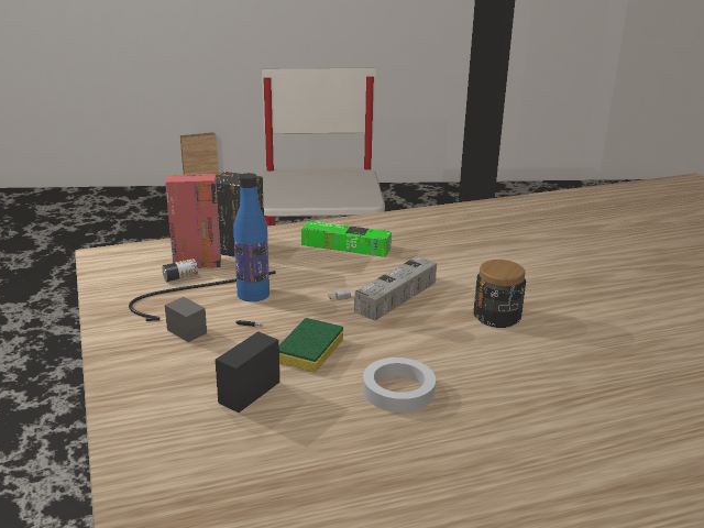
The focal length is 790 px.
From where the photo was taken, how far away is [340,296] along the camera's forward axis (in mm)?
1425

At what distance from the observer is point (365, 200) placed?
2.77 m

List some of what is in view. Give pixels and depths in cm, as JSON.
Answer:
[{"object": "box", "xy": [194, 219], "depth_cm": 149.0}, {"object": "jar", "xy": [499, 293], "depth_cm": 131.9}, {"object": "battery", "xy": [179, 270], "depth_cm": 147.4}]

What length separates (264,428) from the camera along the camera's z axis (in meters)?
1.09

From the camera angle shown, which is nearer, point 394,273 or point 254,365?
point 254,365

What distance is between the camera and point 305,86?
9.552ft

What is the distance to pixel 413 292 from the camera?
56.66 inches

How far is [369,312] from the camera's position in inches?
53.88

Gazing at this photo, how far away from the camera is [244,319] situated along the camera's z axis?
1.36 m

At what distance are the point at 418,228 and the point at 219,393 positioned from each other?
735 mm

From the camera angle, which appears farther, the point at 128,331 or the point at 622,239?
the point at 622,239

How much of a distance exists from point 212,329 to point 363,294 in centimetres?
26.6

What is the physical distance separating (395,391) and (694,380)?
0.46m

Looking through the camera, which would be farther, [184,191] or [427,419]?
[184,191]

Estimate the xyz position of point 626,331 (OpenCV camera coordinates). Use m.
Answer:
(0.463, 0.114, 1.352)

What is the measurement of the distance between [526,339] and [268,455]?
19.88 inches

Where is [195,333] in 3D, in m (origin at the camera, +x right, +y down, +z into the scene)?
(-0.261, 0.116, 1.298)

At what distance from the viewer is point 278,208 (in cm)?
269.8
